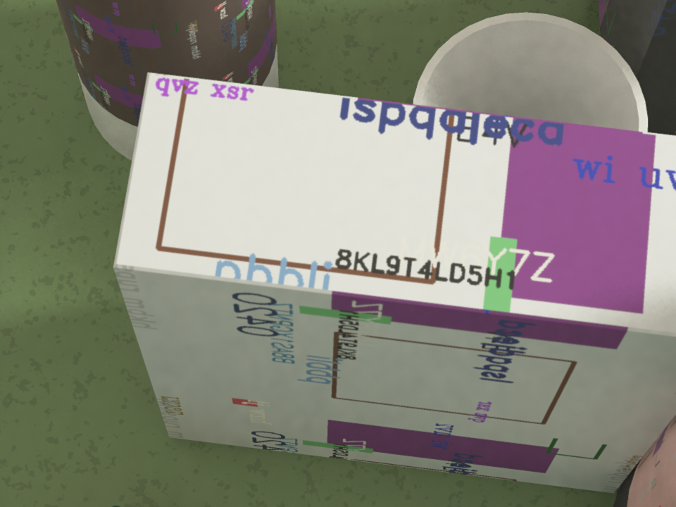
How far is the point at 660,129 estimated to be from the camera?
67.8 centimetres

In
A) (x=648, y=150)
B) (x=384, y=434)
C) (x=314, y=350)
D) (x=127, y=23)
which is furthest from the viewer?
(x=384, y=434)

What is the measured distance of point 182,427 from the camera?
640mm

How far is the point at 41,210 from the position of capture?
27.07 inches

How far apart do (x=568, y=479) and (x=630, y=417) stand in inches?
3.75

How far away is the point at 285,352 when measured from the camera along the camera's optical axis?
531 millimetres

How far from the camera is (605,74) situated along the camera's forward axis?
0.630m

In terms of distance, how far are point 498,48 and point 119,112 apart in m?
0.138

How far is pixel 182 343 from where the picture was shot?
536mm

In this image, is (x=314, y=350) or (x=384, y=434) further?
(x=384, y=434)

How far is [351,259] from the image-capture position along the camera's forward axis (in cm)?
47.5

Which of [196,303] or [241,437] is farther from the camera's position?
[241,437]

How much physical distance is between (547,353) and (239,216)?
0.095m

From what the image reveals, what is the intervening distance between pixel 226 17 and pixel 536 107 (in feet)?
0.467

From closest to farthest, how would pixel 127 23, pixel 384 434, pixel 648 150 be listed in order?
pixel 648 150 → pixel 127 23 → pixel 384 434

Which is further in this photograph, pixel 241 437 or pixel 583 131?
pixel 241 437

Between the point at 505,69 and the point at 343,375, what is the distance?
0.159m

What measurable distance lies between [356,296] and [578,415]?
0.117 m

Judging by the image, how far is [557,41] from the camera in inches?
24.95

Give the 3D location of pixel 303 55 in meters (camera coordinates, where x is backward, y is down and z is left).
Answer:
(-0.710, -0.078, 0.014)

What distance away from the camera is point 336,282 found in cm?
47.3

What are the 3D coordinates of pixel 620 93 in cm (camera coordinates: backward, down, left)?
(-62.7, -5.6, -9.9)

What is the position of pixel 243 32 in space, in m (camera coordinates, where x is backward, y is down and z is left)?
(-0.605, -0.075, 0.032)
